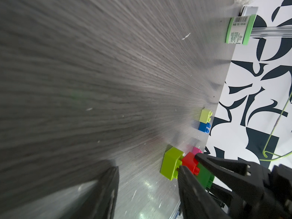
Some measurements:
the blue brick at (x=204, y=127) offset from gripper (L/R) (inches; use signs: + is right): +7
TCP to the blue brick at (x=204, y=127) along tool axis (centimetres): 23
